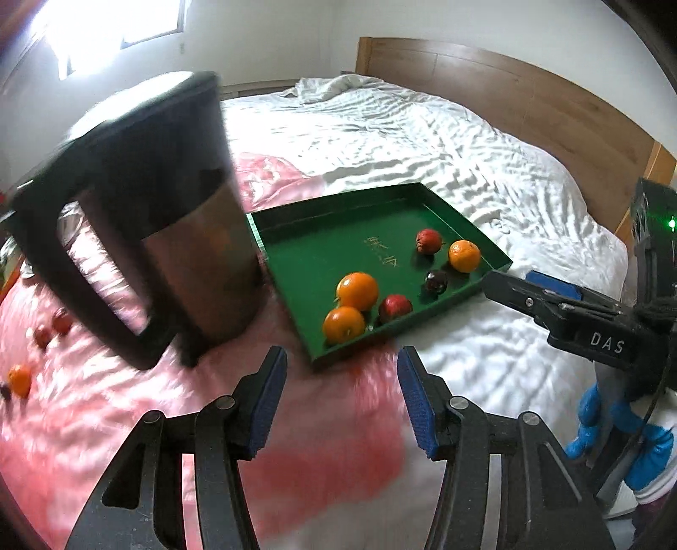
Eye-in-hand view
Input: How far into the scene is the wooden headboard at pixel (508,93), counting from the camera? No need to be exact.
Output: Approx. 0.69 m.
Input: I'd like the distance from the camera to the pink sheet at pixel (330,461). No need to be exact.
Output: Approx. 0.15 m.
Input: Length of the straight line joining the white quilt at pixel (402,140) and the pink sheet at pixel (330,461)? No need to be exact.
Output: Approx. 0.79 m.
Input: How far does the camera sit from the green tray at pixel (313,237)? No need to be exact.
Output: Approx. 0.34 m.
